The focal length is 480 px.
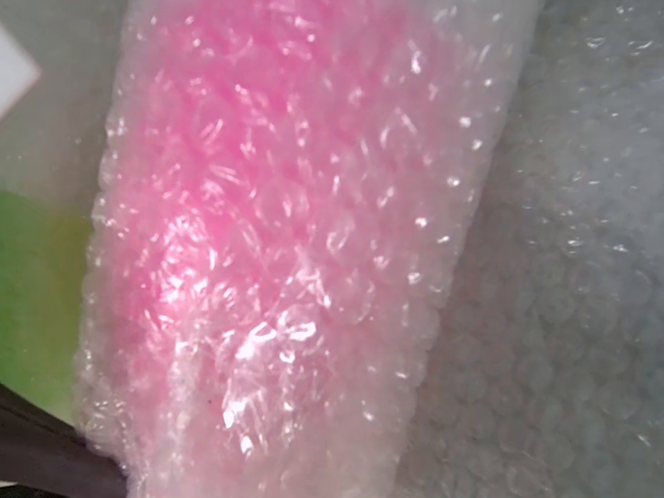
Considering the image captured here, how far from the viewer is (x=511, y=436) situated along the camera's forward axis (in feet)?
0.48

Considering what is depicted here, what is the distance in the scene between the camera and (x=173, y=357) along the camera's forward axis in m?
0.10

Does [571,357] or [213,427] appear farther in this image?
[571,357]

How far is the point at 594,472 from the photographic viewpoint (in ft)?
0.46

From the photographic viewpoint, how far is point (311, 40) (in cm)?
9.1

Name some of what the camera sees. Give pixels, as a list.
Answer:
- pink wine glass (276, 194)

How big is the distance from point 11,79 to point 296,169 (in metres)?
0.06

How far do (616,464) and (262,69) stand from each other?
13.3 cm

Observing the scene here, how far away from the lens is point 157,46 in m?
0.10

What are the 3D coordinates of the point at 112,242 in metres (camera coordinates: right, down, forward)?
(-0.052, -0.001, 0.107)

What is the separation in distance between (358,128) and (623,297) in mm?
98

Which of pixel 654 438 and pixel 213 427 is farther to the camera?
pixel 654 438

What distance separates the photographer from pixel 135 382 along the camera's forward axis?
0.11 metres

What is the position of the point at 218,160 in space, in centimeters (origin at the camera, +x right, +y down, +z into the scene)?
(-2.3, -1.6, 9.3)

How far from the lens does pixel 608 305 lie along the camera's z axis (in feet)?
0.49

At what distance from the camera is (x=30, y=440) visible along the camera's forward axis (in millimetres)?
100

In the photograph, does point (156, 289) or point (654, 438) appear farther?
point (654, 438)

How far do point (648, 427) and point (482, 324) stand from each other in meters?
0.05
